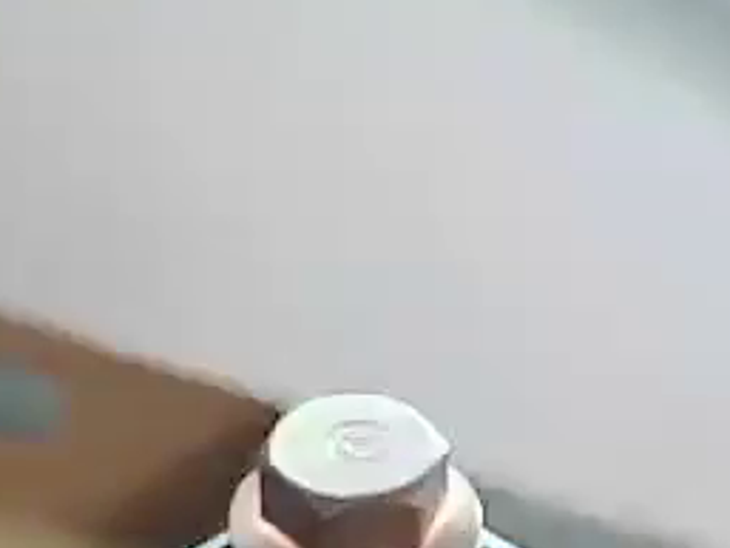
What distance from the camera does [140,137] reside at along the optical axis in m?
0.474

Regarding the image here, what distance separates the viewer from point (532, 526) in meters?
0.609

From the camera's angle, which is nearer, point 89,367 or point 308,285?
point 89,367

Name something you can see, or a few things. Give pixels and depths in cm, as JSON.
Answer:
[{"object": "held bolt", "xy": [356, 481], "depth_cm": 10.9}]

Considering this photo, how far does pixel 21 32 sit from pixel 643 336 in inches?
11.85

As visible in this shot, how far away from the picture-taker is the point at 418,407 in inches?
22.60

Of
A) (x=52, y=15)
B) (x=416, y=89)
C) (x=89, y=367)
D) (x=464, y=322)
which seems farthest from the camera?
(x=464, y=322)

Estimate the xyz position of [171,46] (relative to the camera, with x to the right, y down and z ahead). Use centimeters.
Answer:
(-6.8, -8.0, 45.8)

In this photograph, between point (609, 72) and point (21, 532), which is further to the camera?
point (609, 72)

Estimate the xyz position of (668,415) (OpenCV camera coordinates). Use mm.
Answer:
(147, 68, 612)

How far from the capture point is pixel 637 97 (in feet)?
1.683

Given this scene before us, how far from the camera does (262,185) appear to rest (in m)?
0.497

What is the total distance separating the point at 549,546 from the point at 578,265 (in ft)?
0.471

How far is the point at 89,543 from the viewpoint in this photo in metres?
0.424

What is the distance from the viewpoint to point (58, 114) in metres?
0.462

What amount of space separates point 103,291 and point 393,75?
0.141 m

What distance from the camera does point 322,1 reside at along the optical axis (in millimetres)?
462

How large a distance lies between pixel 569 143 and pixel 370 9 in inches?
4.07
